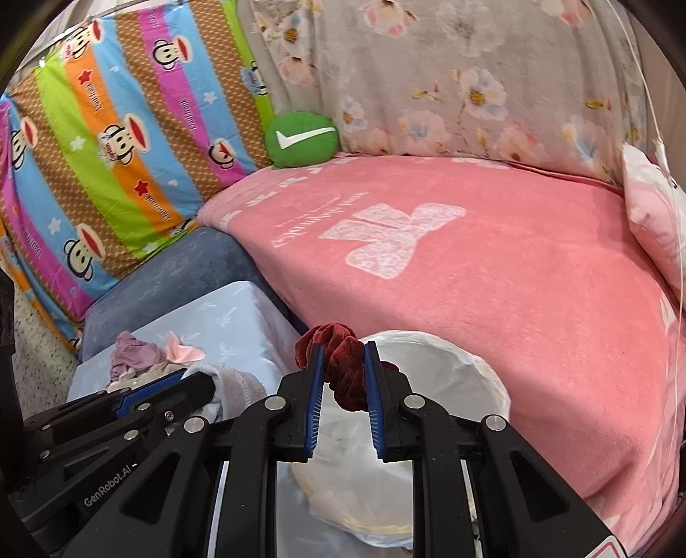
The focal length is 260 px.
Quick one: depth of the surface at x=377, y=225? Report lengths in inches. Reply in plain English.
The surface at x=377, y=225 appears at a camera distance of 20.8 inches.
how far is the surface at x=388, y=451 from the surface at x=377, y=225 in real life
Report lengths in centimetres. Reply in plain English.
Taking depth into account, the surface at x=377, y=225 and the surface at x=388, y=451 are 49.8 centimetres apart.
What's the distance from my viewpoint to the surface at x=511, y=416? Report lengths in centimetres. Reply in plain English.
Seen from the camera, the surface at x=511, y=416 lies at a depth of 26.2 centimetres.
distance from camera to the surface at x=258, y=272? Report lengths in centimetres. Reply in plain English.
The distance between the lens and the surface at x=258, y=272 is 88.5 centimetres.
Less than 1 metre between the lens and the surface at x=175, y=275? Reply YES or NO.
YES
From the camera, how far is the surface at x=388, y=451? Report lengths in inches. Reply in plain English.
From where the picture was taken, the surface at x=388, y=451 is about 2.6 inches away.
